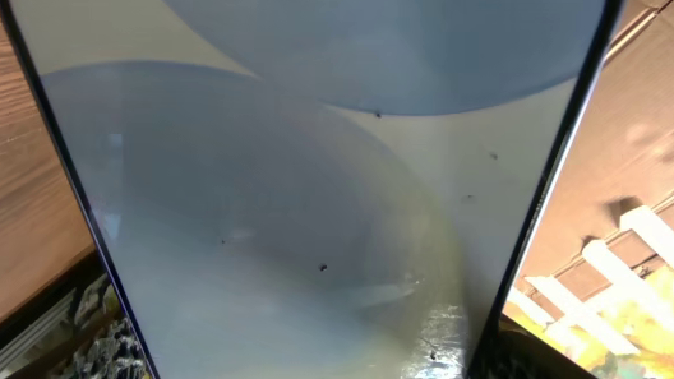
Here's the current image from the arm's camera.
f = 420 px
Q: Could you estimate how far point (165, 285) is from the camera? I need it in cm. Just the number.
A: 7.8
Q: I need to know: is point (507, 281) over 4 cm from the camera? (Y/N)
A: Y
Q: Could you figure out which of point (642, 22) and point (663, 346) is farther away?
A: point (663, 346)
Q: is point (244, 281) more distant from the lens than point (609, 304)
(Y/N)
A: N
